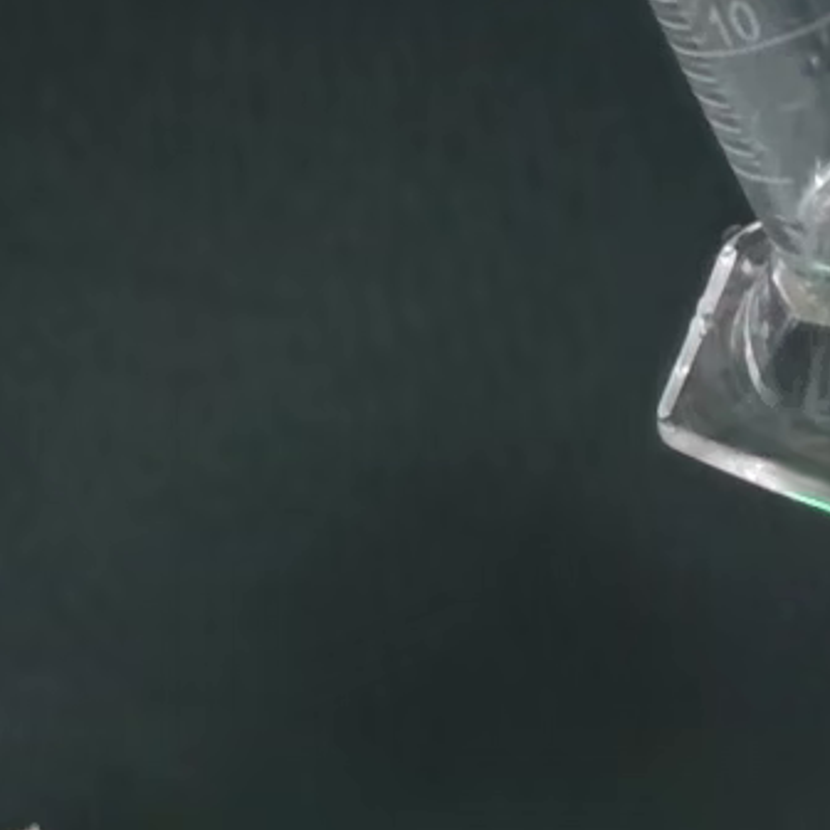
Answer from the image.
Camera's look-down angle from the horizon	60°
